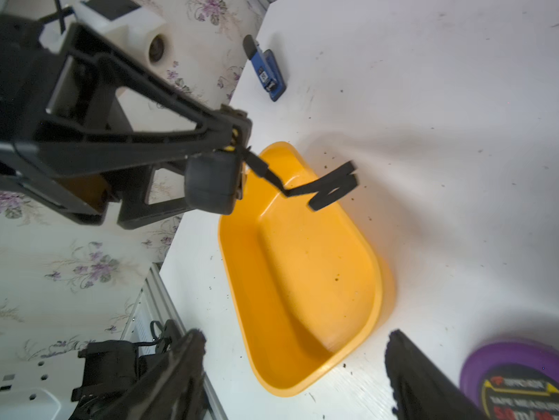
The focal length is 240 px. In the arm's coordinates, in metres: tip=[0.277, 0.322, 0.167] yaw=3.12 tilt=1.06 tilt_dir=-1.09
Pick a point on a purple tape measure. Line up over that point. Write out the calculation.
Purple tape measure: pixel (521, 381)
Going straight down, the gripper lands at: (409, 329)
Gap right in the picture: about 0.067 m
Gap up in the picture: about -0.023 m
Picture right, in the arm's axes = (cos(yaw), sin(yaw)) = (cos(3.12), sin(3.12)) = (-1.000, 0.022)
Picture up, in the arm's axes = (-sin(yaw), cos(yaw)) = (-0.022, -1.000)
Move = gap right * picture right + gap up * picture up = 0.067 * (-1.000, 0.022) + (-0.023) * (-0.022, -1.000) = (-0.066, 0.024) m
Goal = tip + move = (0.277, 0.322) + (-0.066, 0.024) = (0.211, 0.346) m
Distance to move = sqrt((-0.066)^2 + 0.024^2) = 0.070 m
Lined up before moving (within 0.02 m)? 0.070 >= 0.02, so no
